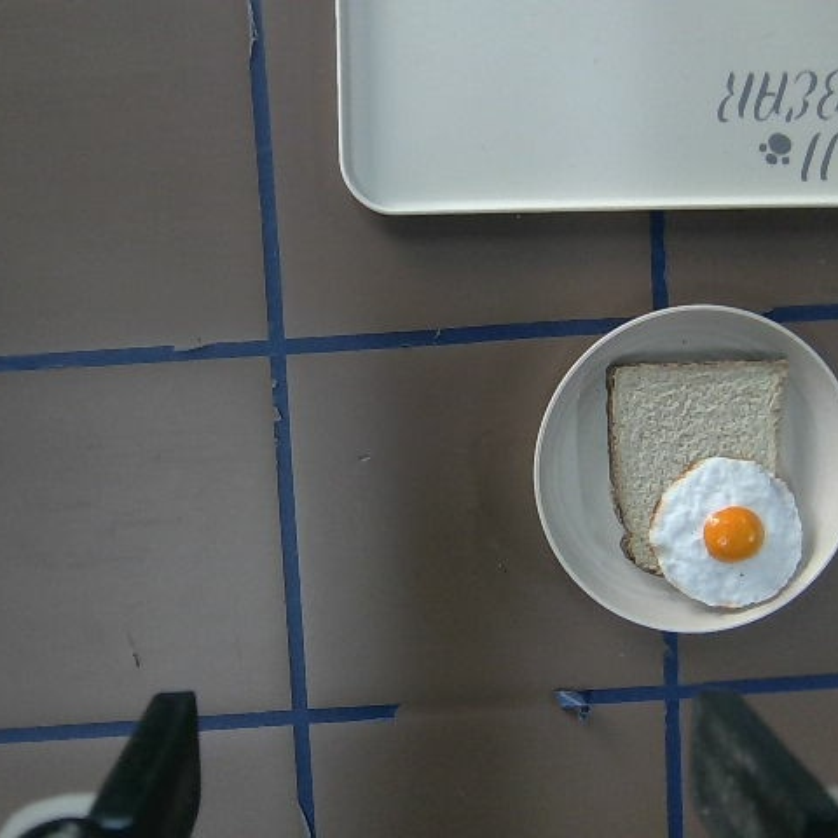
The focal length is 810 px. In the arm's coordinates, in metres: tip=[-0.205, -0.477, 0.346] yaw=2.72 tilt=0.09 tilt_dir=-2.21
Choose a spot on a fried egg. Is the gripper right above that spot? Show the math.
Fried egg: pixel (725, 528)
Spot straight below the gripper: (388, 497)
Offset right in the picture: about 0.201 m
Offset up in the picture: about -0.017 m
Picture right, in the arm's axes = (cos(yaw), sin(yaw)) = (cos(2.72), sin(2.72)) = (-0.912, 0.409)
Picture up, in the arm's axes = (-sin(yaw), cos(yaw)) = (-0.409, -0.912)
Move = offset right * picture right + offset up * picture up = 0.201 * (-0.912, 0.409) + (-0.017) * (-0.409, -0.912) = (-0.176, 0.098) m
New position = tip + move = (-0.205, -0.477) + (-0.176, 0.098) = (-0.381, -0.379) m
Distance to move = sqrt((-0.176)^2 + 0.098^2) = 0.201 m
Lined up (within 0.02 m)? 0.201 >= 0.02, so no
